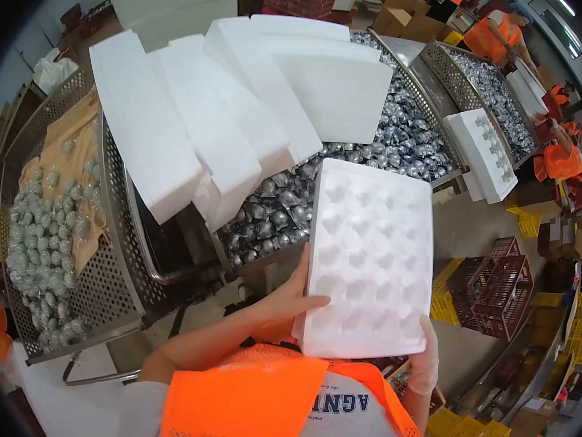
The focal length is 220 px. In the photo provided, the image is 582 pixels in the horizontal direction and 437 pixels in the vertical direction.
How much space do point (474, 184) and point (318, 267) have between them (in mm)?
771

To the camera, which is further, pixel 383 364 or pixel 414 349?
pixel 383 364

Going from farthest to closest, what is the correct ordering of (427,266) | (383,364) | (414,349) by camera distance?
(383,364), (427,266), (414,349)

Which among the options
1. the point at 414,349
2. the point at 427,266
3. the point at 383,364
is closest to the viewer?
the point at 414,349

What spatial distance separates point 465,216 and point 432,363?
1.944 meters

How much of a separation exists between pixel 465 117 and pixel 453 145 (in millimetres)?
134

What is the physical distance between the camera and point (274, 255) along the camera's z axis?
0.556 meters

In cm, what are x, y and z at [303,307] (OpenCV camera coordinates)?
(1.9, 14.4, 34.6)

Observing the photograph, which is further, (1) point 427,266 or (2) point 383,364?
(2) point 383,364

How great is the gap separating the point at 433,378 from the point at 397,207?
390 millimetres

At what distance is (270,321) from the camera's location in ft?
1.118

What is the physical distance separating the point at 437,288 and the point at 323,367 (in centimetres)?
150.7

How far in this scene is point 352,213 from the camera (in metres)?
0.412

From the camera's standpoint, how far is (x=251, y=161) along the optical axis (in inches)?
12.39

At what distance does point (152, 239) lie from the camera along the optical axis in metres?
0.522

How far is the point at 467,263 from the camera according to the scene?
1190mm

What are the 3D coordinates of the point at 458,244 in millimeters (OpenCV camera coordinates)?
(1502, 223, 1591)

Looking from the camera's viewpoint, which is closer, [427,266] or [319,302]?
[319,302]

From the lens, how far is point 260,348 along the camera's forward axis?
0.332 meters

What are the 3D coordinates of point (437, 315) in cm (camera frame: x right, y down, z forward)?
(109.7, 72.5, 129.9)

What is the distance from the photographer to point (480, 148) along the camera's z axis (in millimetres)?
590

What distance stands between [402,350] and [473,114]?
919mm

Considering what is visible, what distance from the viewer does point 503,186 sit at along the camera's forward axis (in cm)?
58.2
